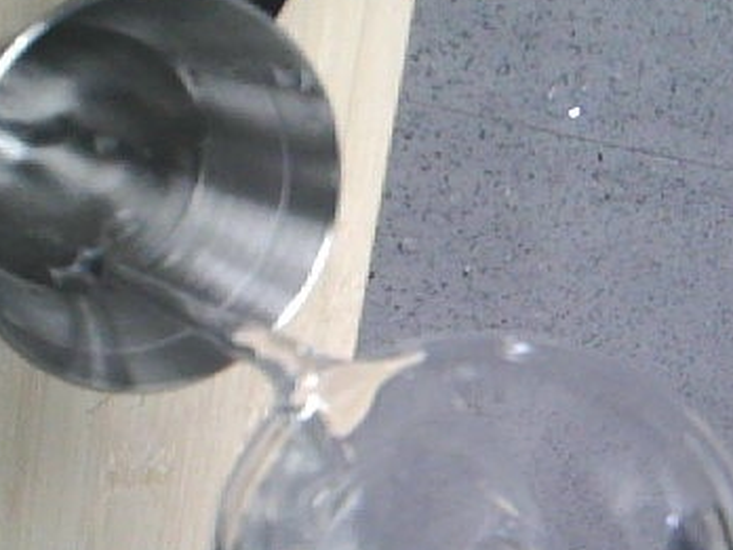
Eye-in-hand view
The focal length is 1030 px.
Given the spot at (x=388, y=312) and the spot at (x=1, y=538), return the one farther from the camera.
spot at (x=388, y=312)
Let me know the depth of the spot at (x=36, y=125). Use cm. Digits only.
12.0
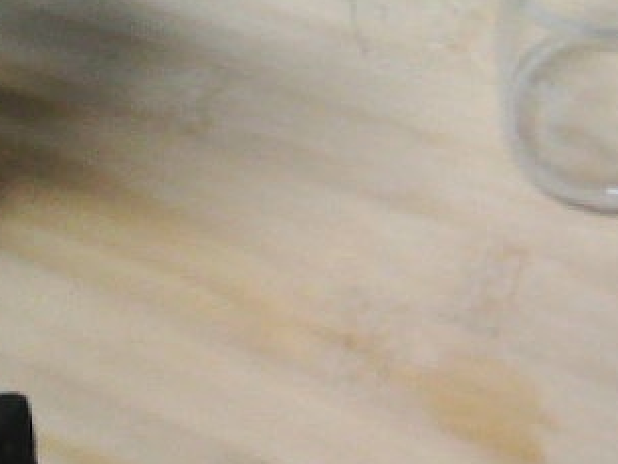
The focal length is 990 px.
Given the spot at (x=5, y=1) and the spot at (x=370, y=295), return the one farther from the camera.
spot at (x=5, y=1)
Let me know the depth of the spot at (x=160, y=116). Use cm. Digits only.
22.3
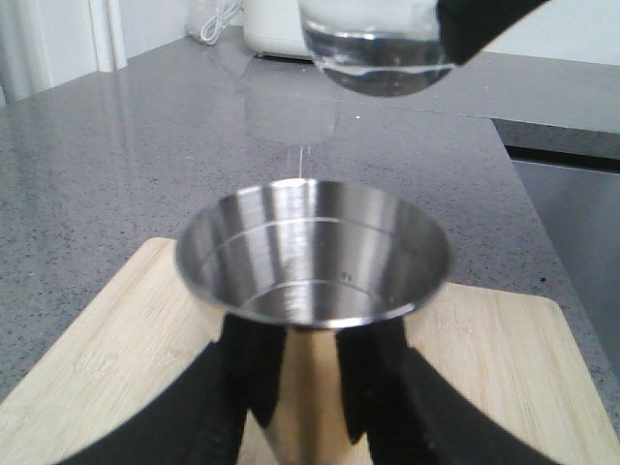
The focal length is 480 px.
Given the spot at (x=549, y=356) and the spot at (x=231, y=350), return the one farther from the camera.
spot at (x=549, y=356)
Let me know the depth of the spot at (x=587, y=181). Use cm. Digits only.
72.2
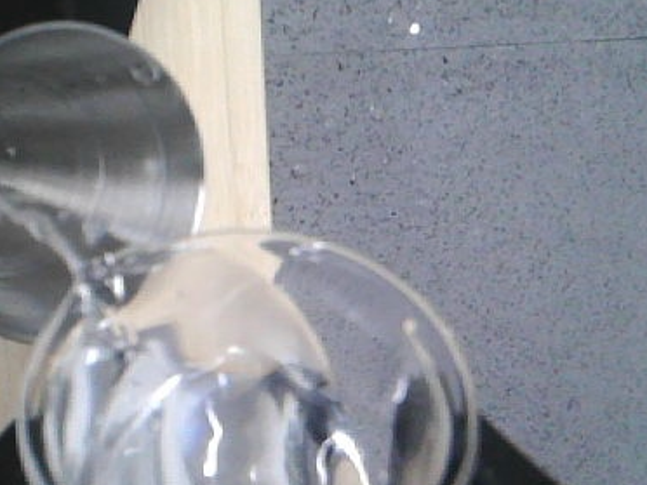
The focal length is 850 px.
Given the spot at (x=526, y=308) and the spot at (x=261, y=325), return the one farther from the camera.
spot at (x=526, y=308)
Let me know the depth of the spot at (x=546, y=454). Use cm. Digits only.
49.2
